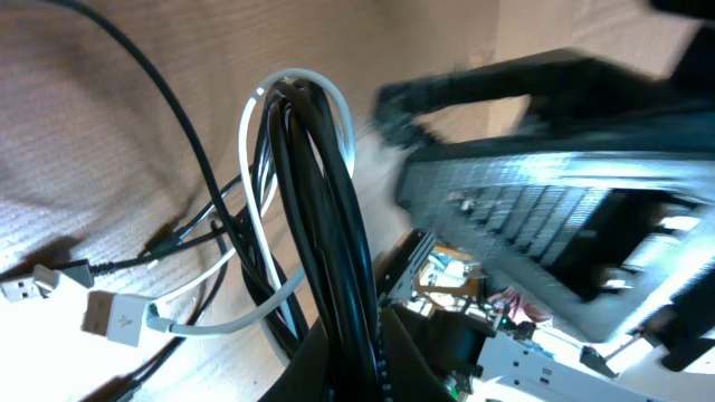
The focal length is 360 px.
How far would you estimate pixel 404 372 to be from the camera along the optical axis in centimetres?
6.3

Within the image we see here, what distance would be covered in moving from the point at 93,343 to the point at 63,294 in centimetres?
3.9

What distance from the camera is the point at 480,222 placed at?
0.305 ft

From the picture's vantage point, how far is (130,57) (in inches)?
7.55

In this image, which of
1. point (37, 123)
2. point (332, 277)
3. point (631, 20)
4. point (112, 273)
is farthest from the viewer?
point (631, 20)

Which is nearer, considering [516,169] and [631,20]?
[516,169]

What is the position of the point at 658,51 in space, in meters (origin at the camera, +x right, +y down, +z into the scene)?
(0.522, -0.262, 0.628)

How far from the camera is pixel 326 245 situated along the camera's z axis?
75 millimetres

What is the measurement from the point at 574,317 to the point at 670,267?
0.084 feet

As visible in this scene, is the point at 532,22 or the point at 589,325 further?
the point at 532,22

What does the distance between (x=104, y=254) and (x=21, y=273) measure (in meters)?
0.036

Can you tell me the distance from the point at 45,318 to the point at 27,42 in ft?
0.446

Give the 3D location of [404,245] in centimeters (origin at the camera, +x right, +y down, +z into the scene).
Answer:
(7.2, 7.1, 58.7)

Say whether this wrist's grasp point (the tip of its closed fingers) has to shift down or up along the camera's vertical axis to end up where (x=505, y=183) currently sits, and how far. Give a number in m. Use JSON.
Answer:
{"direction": "up", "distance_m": 0.038}

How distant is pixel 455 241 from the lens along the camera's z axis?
0.095m

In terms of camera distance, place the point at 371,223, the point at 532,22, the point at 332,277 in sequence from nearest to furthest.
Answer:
the point at 332,277 → the point at 371,223 → the point at 532,22

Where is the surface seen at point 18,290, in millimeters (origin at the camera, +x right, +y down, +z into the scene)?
(-167, 44, 175)

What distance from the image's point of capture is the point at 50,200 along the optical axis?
0.583 ft

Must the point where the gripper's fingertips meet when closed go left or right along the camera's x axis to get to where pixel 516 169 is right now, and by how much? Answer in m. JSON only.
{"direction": "right", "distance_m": 0.037}

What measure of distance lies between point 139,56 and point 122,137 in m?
0.045

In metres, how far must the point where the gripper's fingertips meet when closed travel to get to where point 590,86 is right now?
0.112

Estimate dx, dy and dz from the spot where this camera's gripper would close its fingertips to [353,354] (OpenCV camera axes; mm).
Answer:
(0, -2, -21)

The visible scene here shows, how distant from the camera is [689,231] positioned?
0.083 meters

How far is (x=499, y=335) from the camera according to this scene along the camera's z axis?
1.337ft

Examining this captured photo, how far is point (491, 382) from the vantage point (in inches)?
14.91

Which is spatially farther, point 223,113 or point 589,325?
point 223,113

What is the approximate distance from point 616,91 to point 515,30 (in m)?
0.723
